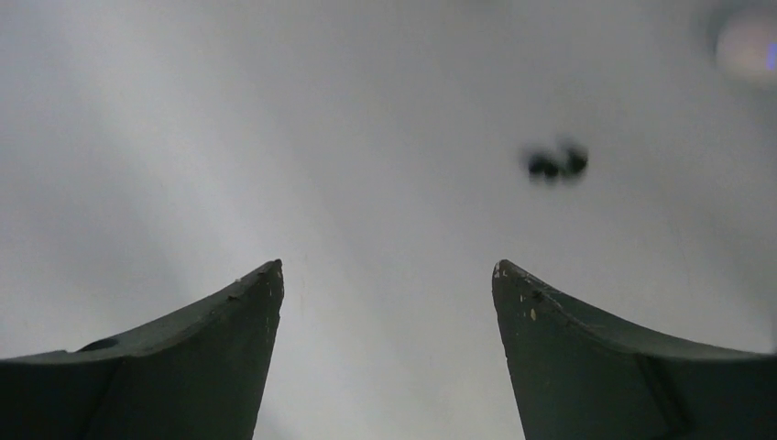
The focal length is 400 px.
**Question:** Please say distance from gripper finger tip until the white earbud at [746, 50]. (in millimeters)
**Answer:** 386

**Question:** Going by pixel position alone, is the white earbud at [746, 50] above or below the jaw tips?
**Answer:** above

